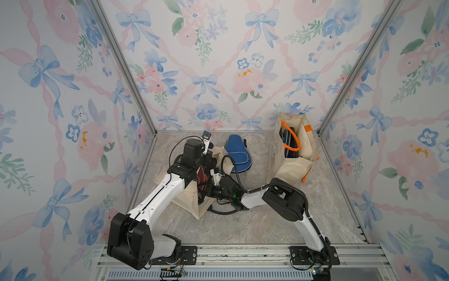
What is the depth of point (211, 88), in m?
1.015
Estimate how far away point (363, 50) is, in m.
0.846
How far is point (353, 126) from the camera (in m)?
0.937
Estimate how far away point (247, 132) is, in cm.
123.7
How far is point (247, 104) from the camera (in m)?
1.095
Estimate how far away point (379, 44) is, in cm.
79.0
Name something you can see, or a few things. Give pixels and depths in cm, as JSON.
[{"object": "dark items in orange bag", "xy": [288, 139], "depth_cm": 93.2}, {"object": "aluminium front rail frame", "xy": [206, 257], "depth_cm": 76.5}]
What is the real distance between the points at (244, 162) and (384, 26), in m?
0.869
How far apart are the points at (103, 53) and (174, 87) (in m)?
0.347
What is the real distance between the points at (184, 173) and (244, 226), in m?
0.445
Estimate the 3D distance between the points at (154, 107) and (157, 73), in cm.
23.8
